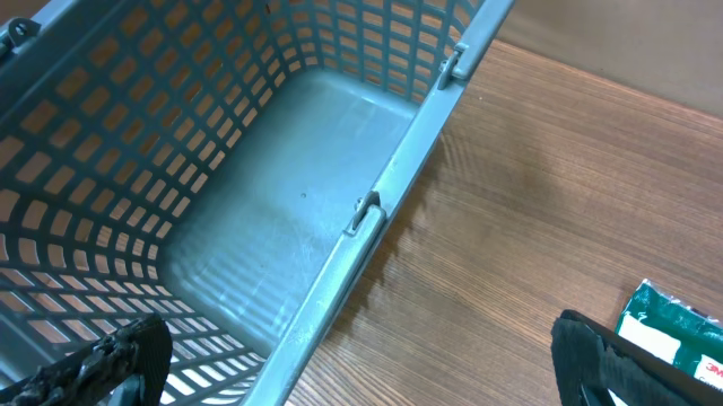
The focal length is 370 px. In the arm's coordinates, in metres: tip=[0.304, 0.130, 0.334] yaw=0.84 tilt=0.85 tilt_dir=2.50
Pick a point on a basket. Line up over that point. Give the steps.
Basket: at (221, 124)
Where the gripper would land: (392, 349)
Gap right in the picture: about -0.201 m
Gap up in the picture: about 0.254 m
Picture right, in the arm's axes = (cos(yaw), sin(yaw)) = (cos(0.84), sin(0.84)) = (0.667, 0.745)
Picture up, in the arm's axes = (-sin(yaw), cos(yaw)) = (-0.745, 0.667)
Move = gap right * picture right + gap up * picture up = -0.201 * (0.667, 0.745) + 0.254 * (-0.745, 0.667) = (-0.323, 0.020) m
New position = tip + move = (0.304, 0.130) + (-0.323, 0.020) = (-0.019, 0.150) m
Length of the move = sqrt((-0.323)^2 + 0.020^2) = 0.324 m
Lined up to begin with (within 0.02 m)? 0.324 >= 0.02, so no
